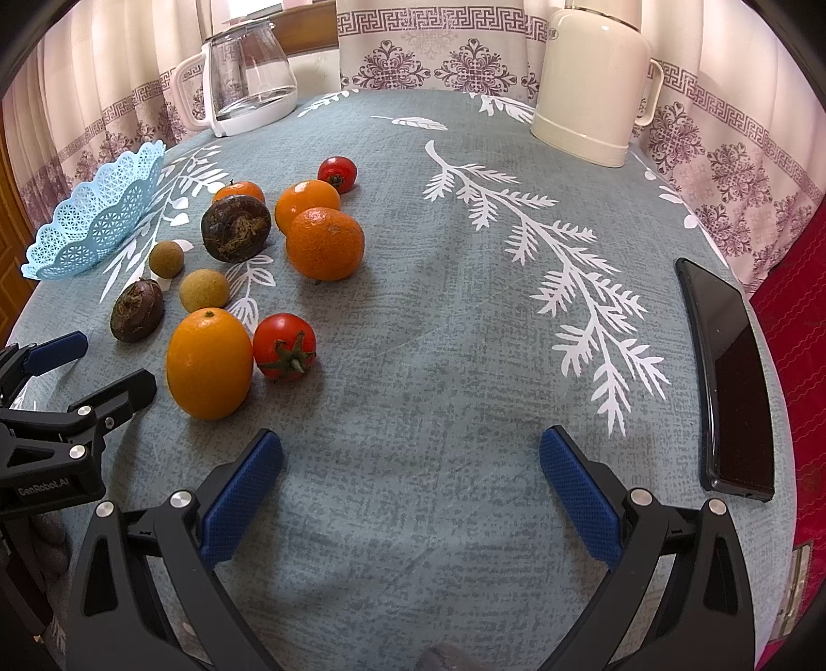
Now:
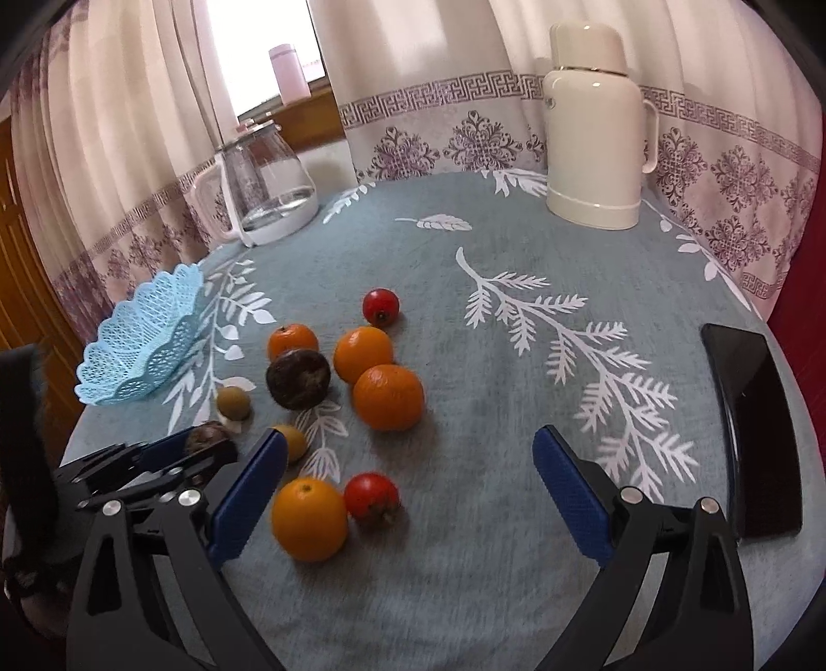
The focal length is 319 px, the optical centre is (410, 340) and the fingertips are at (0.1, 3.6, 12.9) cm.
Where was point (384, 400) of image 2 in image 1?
[317, 237]
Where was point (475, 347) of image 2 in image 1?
[430, 217]
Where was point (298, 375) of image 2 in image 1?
[234, 220]
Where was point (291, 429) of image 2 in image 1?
[215, 273]
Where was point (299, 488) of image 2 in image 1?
[201, 315]
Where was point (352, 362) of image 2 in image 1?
[293, 208]
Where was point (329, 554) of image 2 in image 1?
[226, 410]
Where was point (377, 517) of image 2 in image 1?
[285, 365]
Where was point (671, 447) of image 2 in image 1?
[639, 355]
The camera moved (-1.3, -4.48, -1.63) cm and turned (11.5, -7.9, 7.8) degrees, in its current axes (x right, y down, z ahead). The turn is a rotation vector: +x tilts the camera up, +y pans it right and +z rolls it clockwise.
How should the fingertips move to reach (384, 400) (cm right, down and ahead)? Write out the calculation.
Match in image 1: (317, 237)
Lens distortion: too large to triangulate
Depth ≈ 16.1 cm
Right of the camera = (x − centre x) × depth / focal length = (384 − 410) × 16.1 / 319 = -1.3 cm
Down from the camera = (y − centre y) × depth / focal length = (400 − 340) × 16.1 / 319 = 3.0 cm
From the fingertips = (right, down, depth) − fingertips = (-1.3, 3.0, 16.1) − (0.1, 3.6, 12.9) = (-1.4, -0.6, 3.2) cm
Between the fingers? no
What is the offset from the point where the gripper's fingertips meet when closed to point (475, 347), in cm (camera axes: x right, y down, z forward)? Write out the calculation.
Match in image 1: (430, 217)
Lens distortion: too large to triangulate
Depth ≈ 21.1 cm
Right of the camera = (x − centre x) × depth / focal length = (475 − 410) × 21.1 / 319 = 4.3 cm
Down from the camera = (y − centre y) × depth / focal length = (347 − 340) × 21.1 / 319 = 0.5 cm
From the fingertips = (right, down, depth) − fingertips = (4.3, 0.5, 21.1) − (0.1, 3.6, 12.9) = (4.2, -3.1, 8.2) cm
Between the fingers? no
